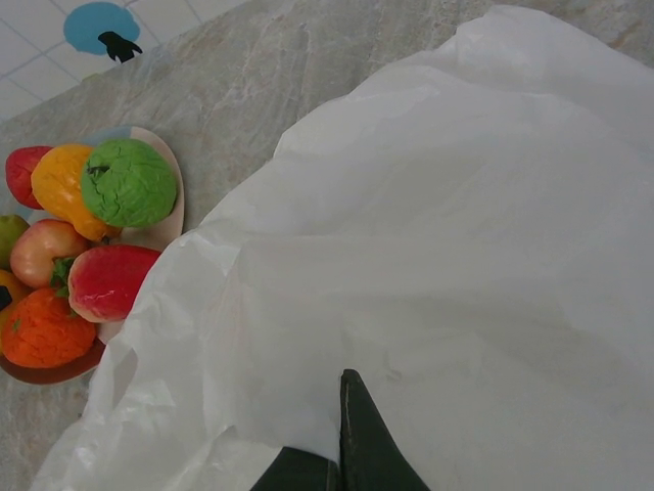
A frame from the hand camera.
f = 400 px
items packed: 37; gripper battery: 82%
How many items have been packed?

37 items have been packed.

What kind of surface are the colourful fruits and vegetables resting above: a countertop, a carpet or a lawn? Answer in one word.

Countertop

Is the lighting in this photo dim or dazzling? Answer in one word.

Dim

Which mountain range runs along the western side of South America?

The Andes

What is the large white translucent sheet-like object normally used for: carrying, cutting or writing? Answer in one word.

Carrying

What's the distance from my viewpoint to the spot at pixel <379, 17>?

around 334mm

